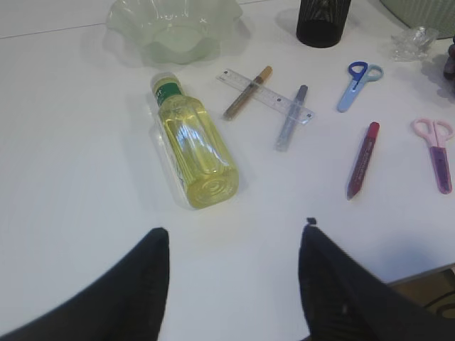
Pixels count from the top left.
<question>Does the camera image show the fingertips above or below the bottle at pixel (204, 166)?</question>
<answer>below</answer>
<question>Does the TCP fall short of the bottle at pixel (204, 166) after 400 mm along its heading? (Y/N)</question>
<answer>N</answer>
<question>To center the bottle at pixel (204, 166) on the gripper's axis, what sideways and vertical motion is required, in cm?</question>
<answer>left: 2.9 / down: 6.8</answer>
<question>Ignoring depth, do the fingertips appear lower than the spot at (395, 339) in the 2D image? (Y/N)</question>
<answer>N</answer>
